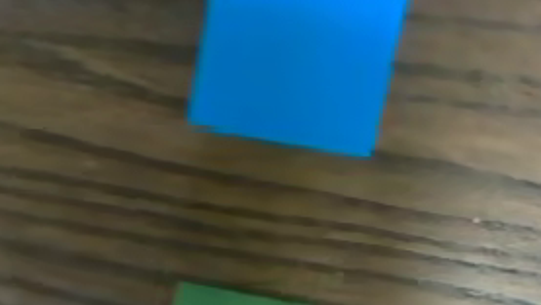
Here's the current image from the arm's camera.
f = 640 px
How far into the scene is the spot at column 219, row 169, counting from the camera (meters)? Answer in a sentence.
From the lens, the spot at column 219, row 169 is about 0.119 m away.

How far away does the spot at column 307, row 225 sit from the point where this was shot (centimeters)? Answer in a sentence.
The distance between the lens and the spot at column 307, row 225 is 12.1 cm.

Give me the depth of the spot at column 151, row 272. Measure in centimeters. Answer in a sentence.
From the lens, the spot at column 151, row 272 is about 12.0 cm away.

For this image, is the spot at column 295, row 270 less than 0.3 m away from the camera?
yes

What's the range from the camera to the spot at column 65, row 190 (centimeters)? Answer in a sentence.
The distance between the lens and the spot at column 65, row 190 is 11.7 cm.

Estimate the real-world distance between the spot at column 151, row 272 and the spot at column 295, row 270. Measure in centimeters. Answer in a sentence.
As the crow flies, the spot at column 151, row 272 to the spot at column 295, row 270 is 2.8 cm.

